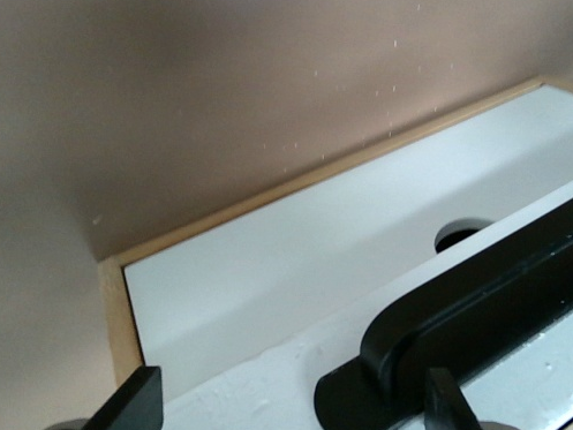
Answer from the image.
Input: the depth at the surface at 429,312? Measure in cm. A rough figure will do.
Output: about 16 cm
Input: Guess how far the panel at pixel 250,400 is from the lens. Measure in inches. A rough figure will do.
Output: about 7 in
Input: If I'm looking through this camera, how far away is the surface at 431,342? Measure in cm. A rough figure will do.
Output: about 17 cm
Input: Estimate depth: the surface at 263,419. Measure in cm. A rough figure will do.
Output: about 17 cm
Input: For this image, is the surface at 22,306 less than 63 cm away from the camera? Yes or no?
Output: yes
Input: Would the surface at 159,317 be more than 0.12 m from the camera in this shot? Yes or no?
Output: yes
